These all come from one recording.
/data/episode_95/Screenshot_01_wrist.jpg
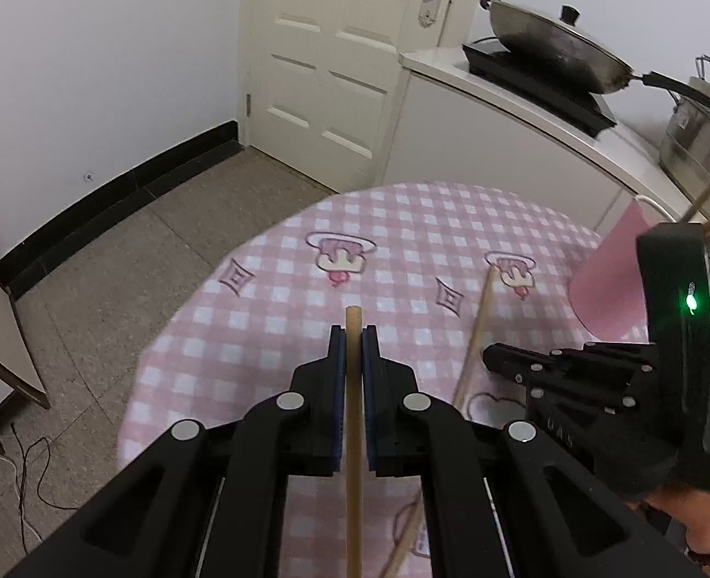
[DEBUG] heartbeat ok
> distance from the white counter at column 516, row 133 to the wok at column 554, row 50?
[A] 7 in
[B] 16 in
[A]
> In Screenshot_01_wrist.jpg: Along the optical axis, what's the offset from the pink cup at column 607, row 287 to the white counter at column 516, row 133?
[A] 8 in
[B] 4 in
[A]
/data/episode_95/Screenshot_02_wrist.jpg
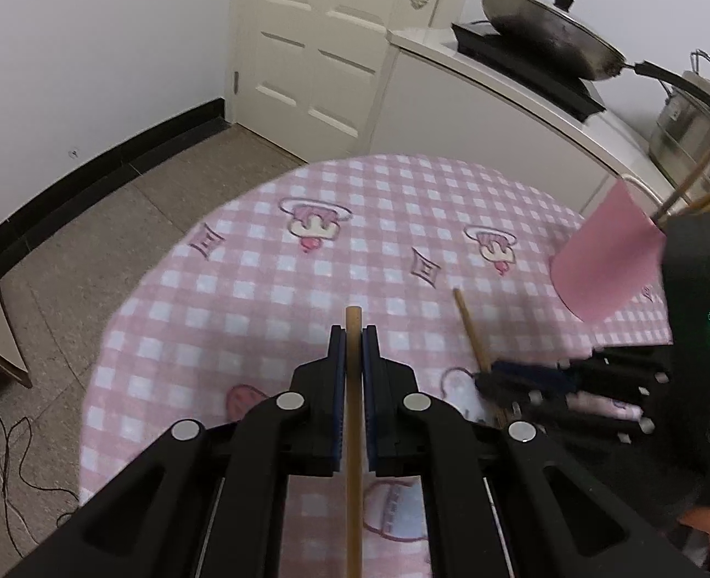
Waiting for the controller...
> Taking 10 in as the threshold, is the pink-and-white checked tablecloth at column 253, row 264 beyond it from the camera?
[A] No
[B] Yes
[A]
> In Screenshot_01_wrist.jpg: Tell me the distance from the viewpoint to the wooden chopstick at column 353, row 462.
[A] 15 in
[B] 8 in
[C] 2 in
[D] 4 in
[D]
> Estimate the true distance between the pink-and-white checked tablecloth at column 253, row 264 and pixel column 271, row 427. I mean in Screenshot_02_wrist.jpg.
6 in
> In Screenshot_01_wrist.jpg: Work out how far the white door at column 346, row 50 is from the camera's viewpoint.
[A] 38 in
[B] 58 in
[A]
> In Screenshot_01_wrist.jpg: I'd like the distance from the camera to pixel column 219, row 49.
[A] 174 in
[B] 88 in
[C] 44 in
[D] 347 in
[C]
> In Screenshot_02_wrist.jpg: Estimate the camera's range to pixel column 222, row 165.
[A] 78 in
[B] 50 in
[B]
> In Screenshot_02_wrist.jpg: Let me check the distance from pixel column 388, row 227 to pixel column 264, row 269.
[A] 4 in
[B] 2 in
[A]
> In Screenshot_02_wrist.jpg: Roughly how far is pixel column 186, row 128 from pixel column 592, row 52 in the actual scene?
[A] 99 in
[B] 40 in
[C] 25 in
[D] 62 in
[D]
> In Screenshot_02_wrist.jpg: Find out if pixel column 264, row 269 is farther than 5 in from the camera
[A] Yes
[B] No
[A]
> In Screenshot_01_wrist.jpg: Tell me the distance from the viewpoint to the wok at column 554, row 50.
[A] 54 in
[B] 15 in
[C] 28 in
[B]
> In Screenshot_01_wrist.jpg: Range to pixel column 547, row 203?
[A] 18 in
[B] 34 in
[A]
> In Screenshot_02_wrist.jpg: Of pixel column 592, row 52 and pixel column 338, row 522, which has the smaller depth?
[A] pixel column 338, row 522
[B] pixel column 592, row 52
[A]
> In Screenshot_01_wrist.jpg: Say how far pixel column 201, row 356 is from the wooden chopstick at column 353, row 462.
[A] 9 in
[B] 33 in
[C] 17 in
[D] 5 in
[D]
